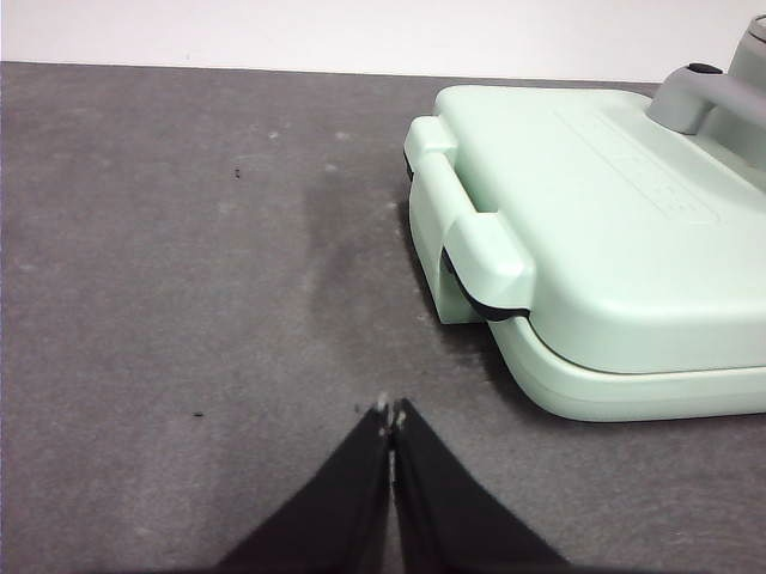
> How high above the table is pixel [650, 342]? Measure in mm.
about 70 mm
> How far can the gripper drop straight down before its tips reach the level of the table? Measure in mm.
about 109 mm
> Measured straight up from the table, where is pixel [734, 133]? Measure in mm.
about 101 mm
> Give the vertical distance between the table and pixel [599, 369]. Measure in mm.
about 55 mm
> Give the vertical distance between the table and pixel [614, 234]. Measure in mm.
about 87 mm
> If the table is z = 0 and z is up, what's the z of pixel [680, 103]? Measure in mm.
about 106 mm
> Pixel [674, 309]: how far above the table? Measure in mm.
about 83 mm
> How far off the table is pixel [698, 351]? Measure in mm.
about 65 mm
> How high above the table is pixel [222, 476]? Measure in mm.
about 0 mm
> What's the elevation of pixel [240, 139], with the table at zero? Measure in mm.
about 0 mm
